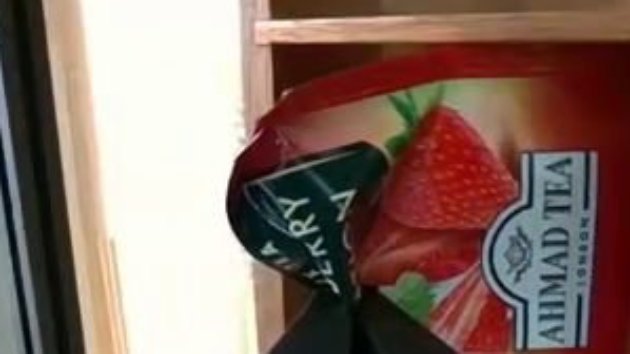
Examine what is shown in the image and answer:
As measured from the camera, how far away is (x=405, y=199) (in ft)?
0.341

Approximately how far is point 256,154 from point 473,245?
0.037m

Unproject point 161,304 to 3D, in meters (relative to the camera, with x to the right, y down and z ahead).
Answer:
(-0.057, 0.047, 0.249)

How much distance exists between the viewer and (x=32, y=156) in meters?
0.267

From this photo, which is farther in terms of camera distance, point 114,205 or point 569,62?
point 114,205

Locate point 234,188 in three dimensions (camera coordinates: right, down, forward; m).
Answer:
(-0.011, 0.002, 0.095)

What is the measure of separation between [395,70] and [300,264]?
0.103ft

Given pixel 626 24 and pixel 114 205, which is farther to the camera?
pixel 114 205

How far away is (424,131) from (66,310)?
22.8 cm

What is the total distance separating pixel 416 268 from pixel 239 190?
31mm

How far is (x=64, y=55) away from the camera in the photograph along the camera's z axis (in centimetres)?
25.5

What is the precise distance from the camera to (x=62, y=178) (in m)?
0.271

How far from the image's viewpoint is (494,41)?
0.334ft

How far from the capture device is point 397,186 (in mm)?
103

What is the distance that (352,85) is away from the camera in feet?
0.322

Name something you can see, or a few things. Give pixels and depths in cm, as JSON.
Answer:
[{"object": "red strawberry sachet", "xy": [527, 226], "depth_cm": 10.6}, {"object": "divider", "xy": [477, 30], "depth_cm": 10.2}, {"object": "folded green sachet", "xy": [310, 215], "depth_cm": 9.5}]

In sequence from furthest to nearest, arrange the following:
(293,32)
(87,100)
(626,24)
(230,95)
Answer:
(87,100)
(230,95)
(293,32)
(626,24)

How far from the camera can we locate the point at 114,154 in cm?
24.8
